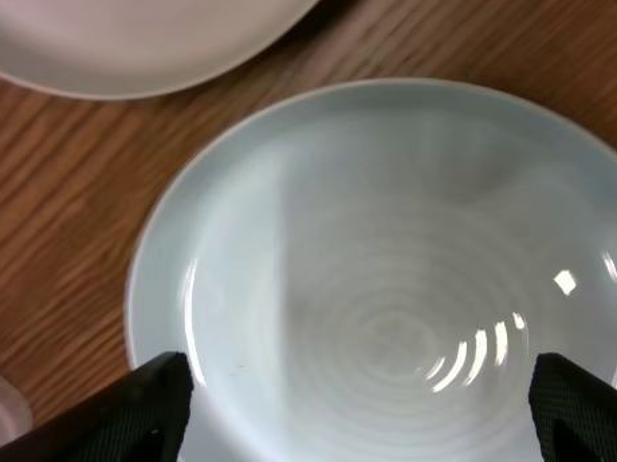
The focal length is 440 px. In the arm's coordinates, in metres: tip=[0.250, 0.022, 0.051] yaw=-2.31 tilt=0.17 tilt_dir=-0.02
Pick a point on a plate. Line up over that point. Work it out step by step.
Plate: pixel (407, 236)
Going straight down, the gripper lands at: (374, 266)
Error right in the image ≈ 0.011 m
Error up in the image ≈ 0.012 m
Image right, in the arm's axes = (cos(yaw), sin(yaw)) = (cos(-2.31), sin(-2.31)) = (-0.674, -0.739)
Image up, in the arm's axes = (-sin(yaw), cos(yaw)) = (0.739, -0.674)
Move = error right × image right + error up × image up = 0.011 × (-0.674, -0.739) + 0.012 × (0.739, -0.674) = (0.001, -0.016) m
New position = tip + move = (0.250, 0.022) + (0.001, -0.016) = (0.251, 0.006) m
Length of the move = √(0.001² + (-0.016)²) = 0.016 m
Lined up before moving (within 0.02 m)? 0.016 < 0.02, so yes
